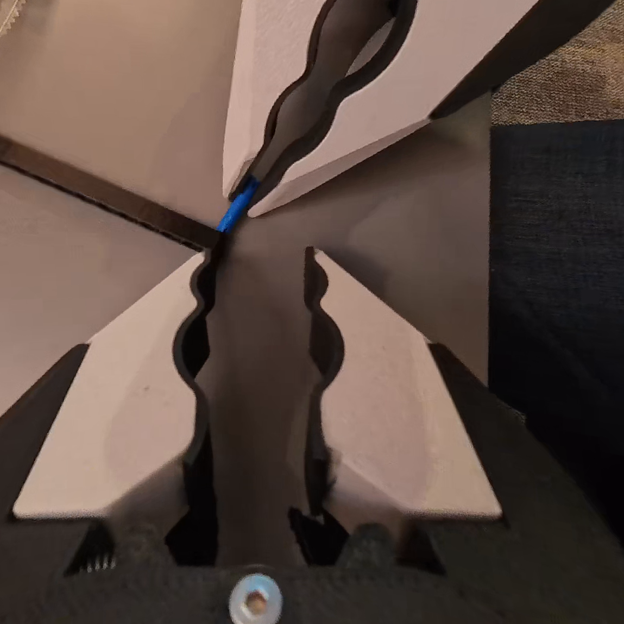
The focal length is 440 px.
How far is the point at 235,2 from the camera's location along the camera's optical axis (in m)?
0.166

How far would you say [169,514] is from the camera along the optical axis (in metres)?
0.070

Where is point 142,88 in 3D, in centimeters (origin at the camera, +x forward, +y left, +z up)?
(15.4, 6.4, 8.4)

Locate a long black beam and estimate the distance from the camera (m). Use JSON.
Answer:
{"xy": [82, 182], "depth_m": 0.142}

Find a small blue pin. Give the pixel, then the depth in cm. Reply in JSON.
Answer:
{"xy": [234, 210], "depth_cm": 14.9}

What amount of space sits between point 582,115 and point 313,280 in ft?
3.926

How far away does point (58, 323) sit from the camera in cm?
13.8

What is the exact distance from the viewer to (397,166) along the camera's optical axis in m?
0.170

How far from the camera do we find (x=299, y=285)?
0.156m

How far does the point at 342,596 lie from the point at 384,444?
0.027 meters

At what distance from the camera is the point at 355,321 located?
0.101 meters

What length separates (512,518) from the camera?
0.066m

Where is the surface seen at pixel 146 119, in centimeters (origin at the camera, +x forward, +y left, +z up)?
(15.3, 6.2, 7.1)

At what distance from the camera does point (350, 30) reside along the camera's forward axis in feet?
0.571
